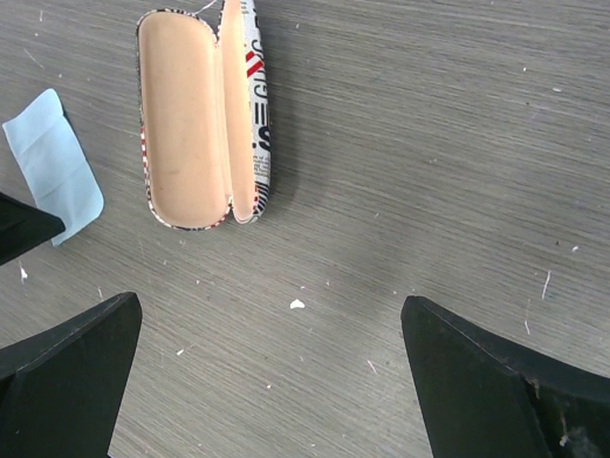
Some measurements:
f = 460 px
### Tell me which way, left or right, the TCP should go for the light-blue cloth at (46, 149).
left

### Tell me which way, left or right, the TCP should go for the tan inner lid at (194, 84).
left

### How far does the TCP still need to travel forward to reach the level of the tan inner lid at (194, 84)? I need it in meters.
0.222

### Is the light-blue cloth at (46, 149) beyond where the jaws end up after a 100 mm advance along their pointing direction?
yes

